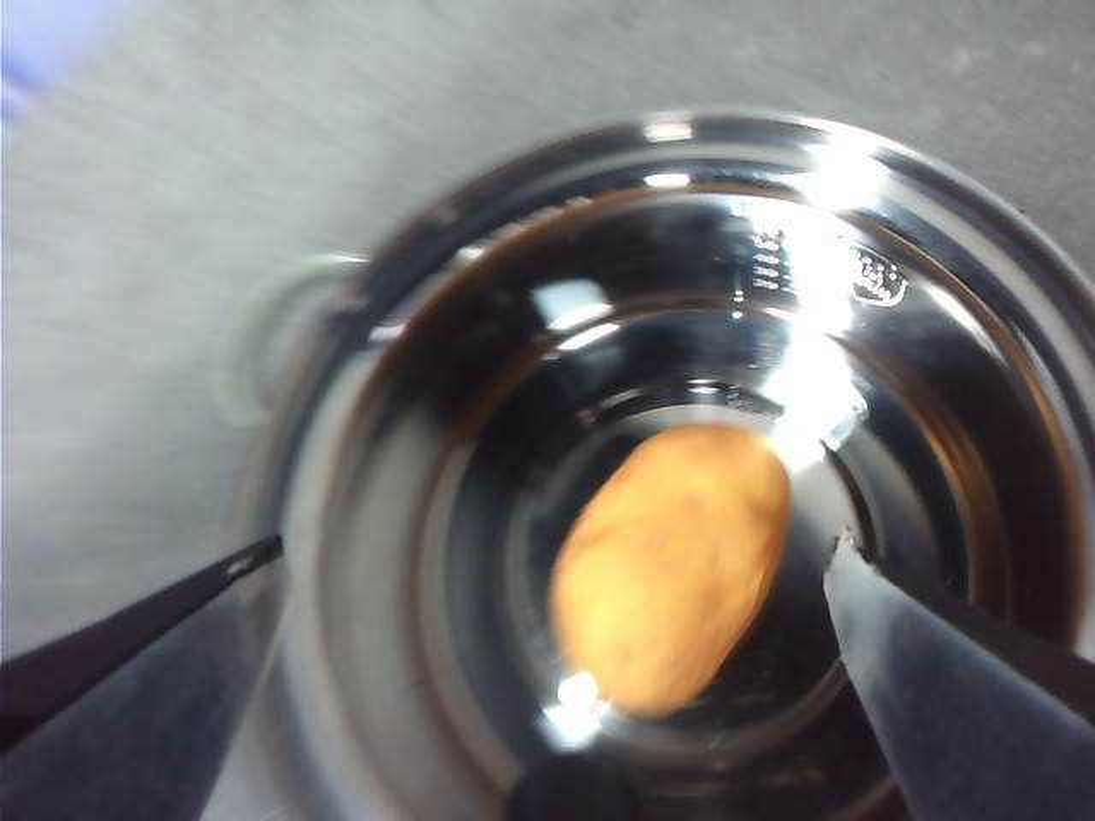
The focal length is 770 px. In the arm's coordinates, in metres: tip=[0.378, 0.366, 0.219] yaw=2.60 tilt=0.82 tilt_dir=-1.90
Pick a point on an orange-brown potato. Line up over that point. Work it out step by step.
Orange-brown potato: at (671, 567)
Where the gripper would land: (628, 636)
Error right in the image ≈ 0.014 m
Error up in the image ≈ 0.018 m
Image right, in the arm's axes = (cos(yaw), sin(yaw)) = (cos(2.60), sin(2.60)) = (-0.857, 0.516)
Image up, in the arm's axes = (-sin(yaw), cos(yaw)) = (-0.516, -0.857)
Move = error right * image right + error up * image up = 0.014 * (-0.857, 0.516) + 0.018 * (-0.516, -0.857) = (-0.021, -0.008) m
Target = tip + move = (0.378, 0.366) + (-0.021, -0.008) = (0.357, 0.358) m
Distance to move = sqrt((-0.021)^2 + (-0.008)^2) = 0.022 m
Lined up already (within 0.02 m)? 0.022 >= 0.02, so no
